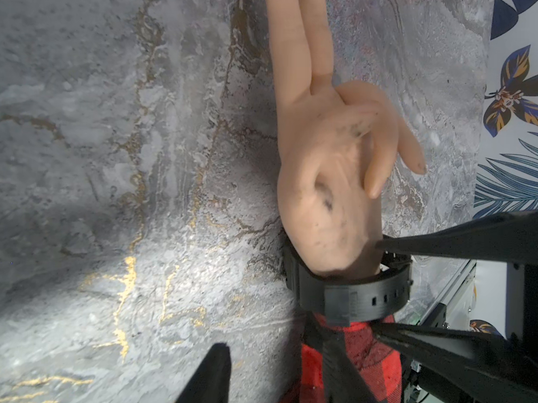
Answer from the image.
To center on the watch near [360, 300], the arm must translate right.
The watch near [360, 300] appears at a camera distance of 14.2 centimeters.
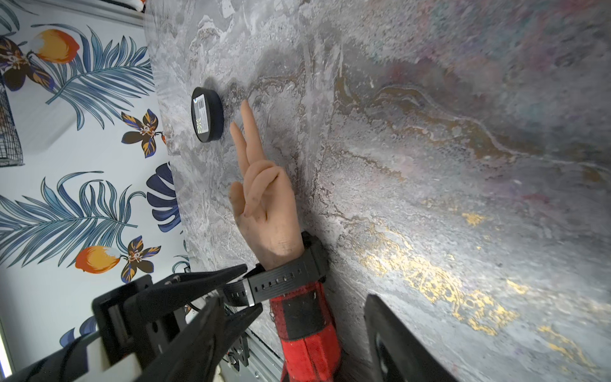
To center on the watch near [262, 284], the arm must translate left.
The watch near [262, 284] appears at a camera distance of 19.2 centimeters.
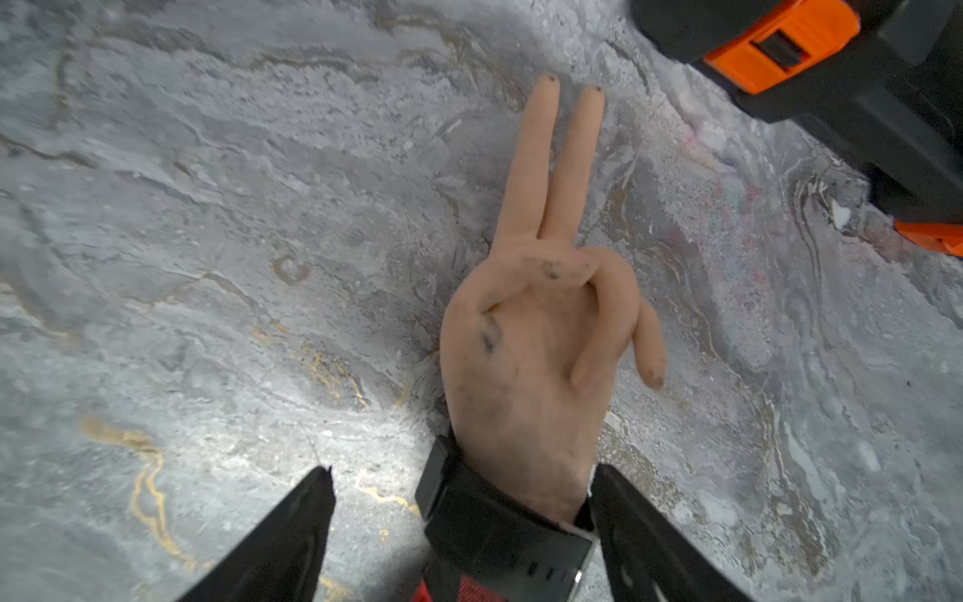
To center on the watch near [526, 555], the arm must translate right.
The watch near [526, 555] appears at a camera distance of 11.3 centimeters.
